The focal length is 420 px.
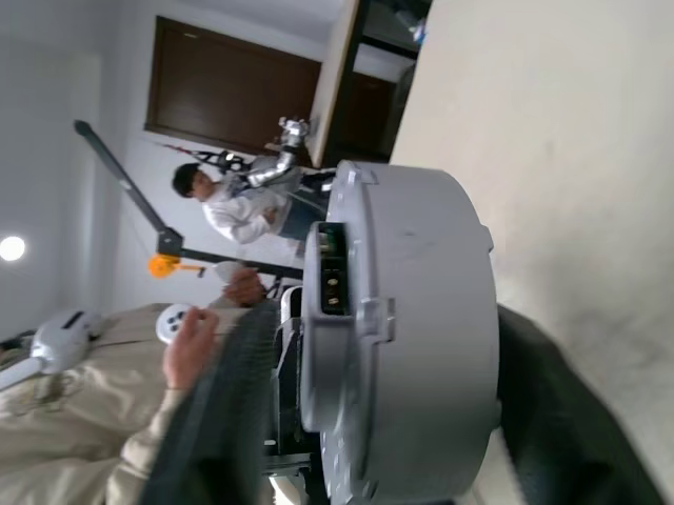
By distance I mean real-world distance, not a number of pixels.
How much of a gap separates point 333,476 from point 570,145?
0.245m

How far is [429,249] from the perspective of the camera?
0.079 m

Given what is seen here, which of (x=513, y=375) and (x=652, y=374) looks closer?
(x=513, y=375)

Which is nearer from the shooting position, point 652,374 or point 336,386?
point 336,386

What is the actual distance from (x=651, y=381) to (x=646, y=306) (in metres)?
0.034

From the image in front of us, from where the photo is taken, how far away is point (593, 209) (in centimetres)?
22.7

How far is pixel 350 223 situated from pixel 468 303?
0.104ft

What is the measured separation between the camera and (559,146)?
261 millimetres

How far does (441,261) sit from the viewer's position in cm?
7.8

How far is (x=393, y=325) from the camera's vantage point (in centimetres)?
7.2

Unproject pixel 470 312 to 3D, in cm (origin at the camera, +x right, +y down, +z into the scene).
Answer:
(2.5, 1.1, 7.5)

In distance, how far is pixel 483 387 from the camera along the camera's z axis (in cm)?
7.3

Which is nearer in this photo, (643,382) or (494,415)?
(494,415)

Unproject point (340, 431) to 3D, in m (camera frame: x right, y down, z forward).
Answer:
(0.002, 0.037, 0.086)

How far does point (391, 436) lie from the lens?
73mm

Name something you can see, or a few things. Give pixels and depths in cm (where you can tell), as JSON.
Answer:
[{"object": "housing", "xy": [421, 316], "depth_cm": 7.4}, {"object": "seated person", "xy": [237, 210]}]

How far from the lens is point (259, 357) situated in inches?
3.27

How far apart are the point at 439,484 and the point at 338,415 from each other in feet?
0.076
